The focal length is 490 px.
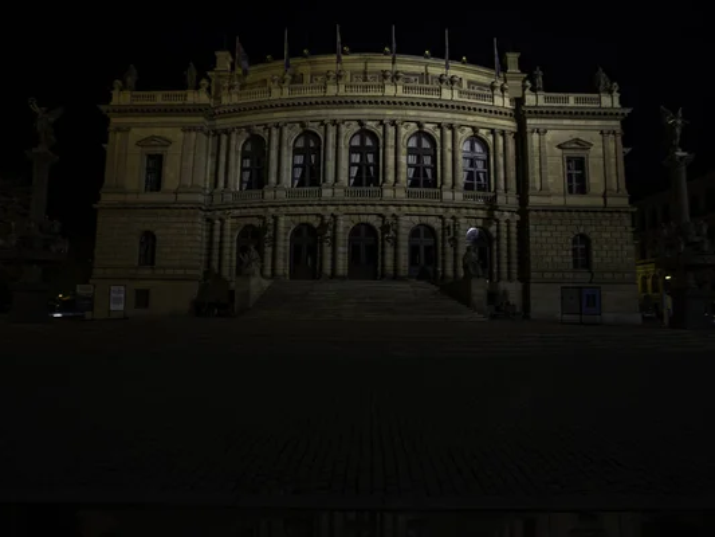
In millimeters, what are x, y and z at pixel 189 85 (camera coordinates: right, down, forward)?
(-13695, -14978, 40571)

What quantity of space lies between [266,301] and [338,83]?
61.6 feet

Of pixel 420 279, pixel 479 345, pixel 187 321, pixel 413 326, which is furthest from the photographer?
pixel 420 279

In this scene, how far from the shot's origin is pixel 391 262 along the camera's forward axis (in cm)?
3634

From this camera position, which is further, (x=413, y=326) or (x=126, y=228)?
(x=126, y=228)

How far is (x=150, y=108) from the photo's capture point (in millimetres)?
39832

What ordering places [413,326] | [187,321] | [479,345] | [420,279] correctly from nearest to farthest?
1. [479,345]
2. [413,326]
3. [187,321]
4. [420,279]

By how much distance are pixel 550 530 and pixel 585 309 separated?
3693 centimetres

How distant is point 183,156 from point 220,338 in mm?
26688

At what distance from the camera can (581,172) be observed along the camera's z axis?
38.8 m

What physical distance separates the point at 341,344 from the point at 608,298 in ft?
95.0

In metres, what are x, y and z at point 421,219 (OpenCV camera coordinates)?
(4.90, -3.72, 37.03)

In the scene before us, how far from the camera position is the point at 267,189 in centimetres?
3800

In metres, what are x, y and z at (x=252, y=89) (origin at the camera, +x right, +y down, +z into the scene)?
(-8.61, -14.77, 40.73)

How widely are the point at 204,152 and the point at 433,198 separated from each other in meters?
18.8

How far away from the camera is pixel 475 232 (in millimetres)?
38056

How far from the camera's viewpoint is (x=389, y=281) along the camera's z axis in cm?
3438

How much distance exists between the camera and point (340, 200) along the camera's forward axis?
36.5 metres

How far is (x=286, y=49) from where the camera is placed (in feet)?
134

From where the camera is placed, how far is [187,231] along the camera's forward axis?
38488mm

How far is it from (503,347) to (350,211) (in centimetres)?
2244

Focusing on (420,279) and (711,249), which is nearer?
(711,249)

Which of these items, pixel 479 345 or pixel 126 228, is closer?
pixel 479 345
